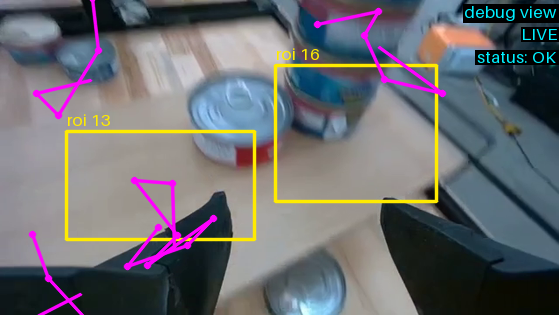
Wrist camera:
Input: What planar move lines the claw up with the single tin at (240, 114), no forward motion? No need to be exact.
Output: left: 5 cm; up: 1 cm
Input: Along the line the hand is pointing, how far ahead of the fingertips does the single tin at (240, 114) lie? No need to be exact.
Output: 13 cm
